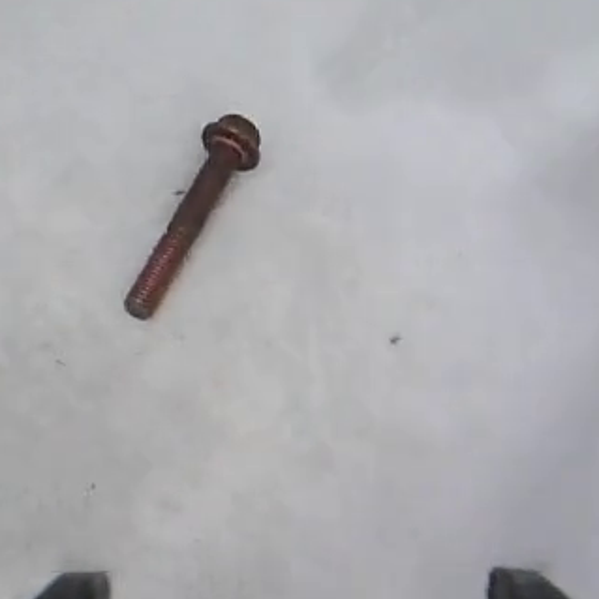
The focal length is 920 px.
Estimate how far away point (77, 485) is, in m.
0.28
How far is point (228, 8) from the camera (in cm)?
38.4
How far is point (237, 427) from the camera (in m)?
0.31
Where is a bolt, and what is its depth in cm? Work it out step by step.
Position in the image: (192, 216)
Opposite edges: (153, 314), (244, 116)
Span in pixels = √((244 - 153)² + (314 - 116)²) = 218 px
Real span ≈ 8.0 cm
Distance from the camera = focal length × real span / span in pixels = 920 × 8.0 / 218 = 33.8 cm
